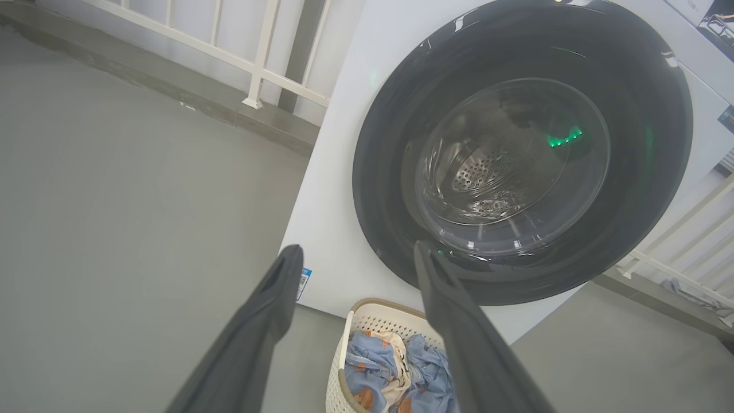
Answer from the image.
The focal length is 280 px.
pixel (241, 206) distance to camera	0.843 m
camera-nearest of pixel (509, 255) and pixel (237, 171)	pixel (509, 255)
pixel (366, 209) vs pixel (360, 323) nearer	pixel (366, 209)
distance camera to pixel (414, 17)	0.338 m
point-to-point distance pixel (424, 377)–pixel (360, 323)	0.160 m
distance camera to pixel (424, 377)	0.550 m
